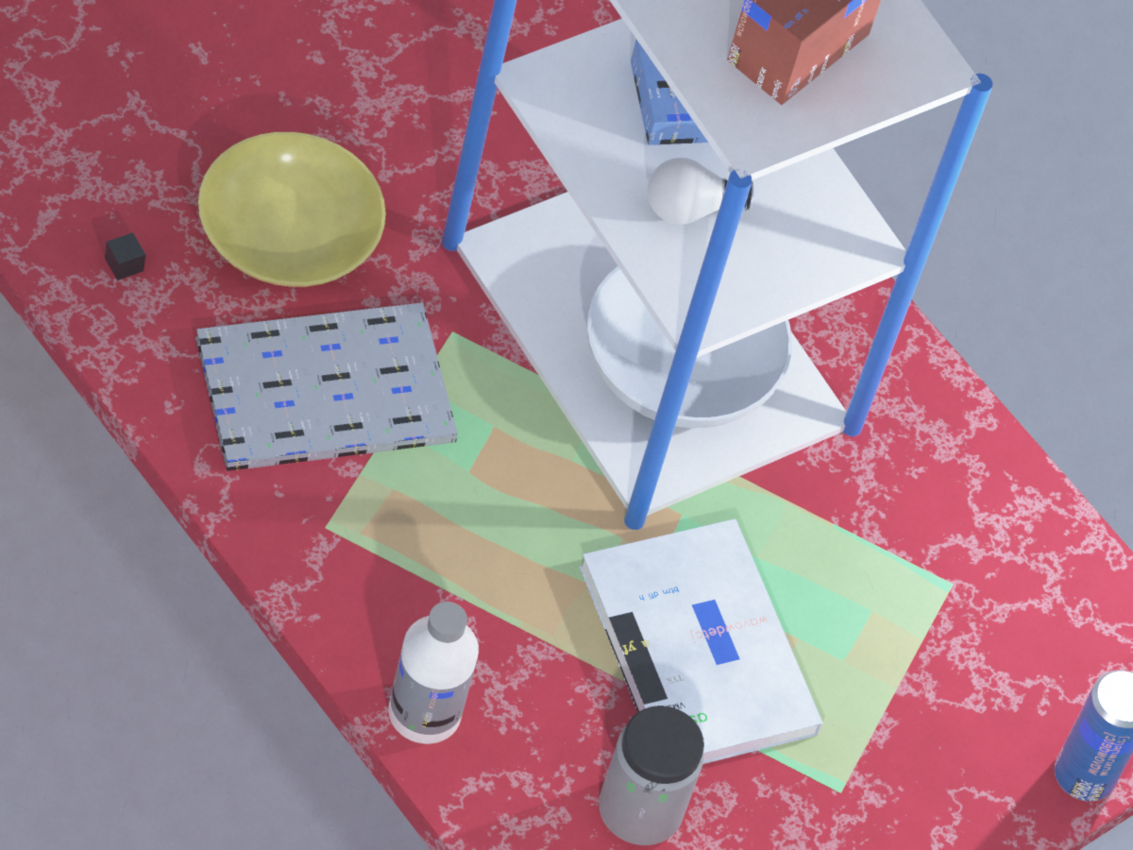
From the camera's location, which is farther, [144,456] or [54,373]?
[54,373]

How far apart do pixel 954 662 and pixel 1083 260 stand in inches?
58.78

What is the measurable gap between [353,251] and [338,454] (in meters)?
0.202

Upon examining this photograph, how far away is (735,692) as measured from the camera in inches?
141.54

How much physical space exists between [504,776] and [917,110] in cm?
64.4

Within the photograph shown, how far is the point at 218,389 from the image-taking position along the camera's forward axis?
369.0 centimetres

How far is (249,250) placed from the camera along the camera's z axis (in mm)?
3782

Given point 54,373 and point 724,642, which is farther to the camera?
point 54,373

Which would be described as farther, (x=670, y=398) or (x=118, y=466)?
(x=118, y=466)

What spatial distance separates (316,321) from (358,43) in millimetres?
315

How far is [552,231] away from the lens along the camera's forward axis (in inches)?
150.99

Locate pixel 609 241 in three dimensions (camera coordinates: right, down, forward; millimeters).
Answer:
(35, -148, 3538)

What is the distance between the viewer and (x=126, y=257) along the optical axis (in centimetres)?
373.4

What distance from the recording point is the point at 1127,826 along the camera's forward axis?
4.680m

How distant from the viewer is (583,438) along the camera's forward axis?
372.8 cm

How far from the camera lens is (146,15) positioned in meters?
3.909

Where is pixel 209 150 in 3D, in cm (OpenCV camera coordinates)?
(-31.3, -24.0, 383.9)
